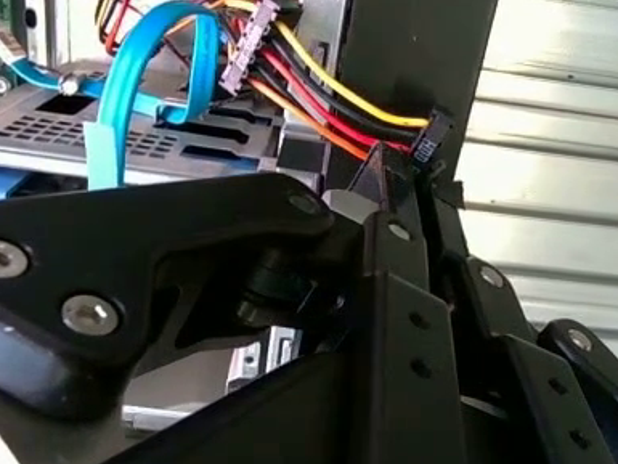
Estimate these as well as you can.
Of the two, the point at <297, 48> and the point at <15, 187>, the one nearest the camera is the point at <297, 48>.
In the real scene, the point at <297, 48> and the point at <546, 381> are separated by 10.5 cm, point to point.
The distance from the camera to the point at <546, 381> comes out to 9.4 cm.
Between the point at <474, 146> and the point at <532, 146>, the distance is 3.3 cm.
From the lens, the point at <474, 146> is about 35.6 cm away.
The vector from the point at <328, 227> to the point at <379, 40> has a length of 6.7 cm.
When the point at <532, 146> and the point at <328, 227> are compared by distance to the camera, the closer is the point at <328, 227>.
